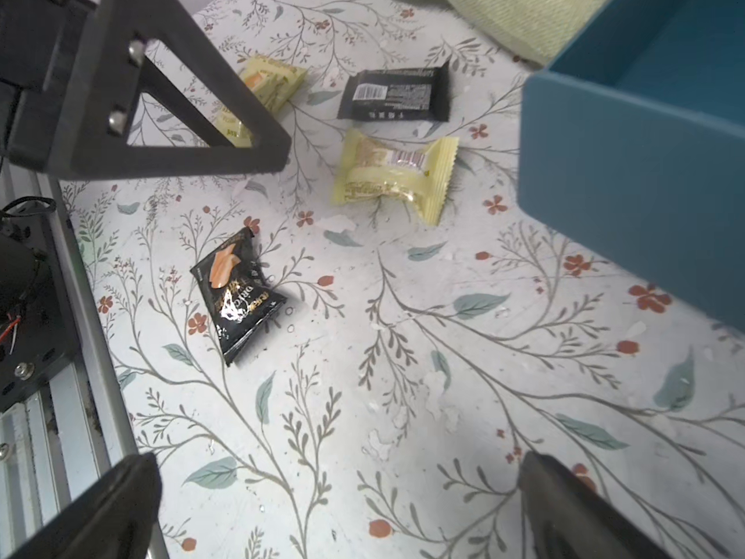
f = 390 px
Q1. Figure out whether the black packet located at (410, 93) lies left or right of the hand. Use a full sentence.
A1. In the photo, the black packet located at (410, 93) is found to the right of the gripper.

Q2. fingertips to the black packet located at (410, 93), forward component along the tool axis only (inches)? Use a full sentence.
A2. Ignoring sideways offset, the black packet located at (410, 93) is ahead of the fingertips along the approach axis by 10 inches.

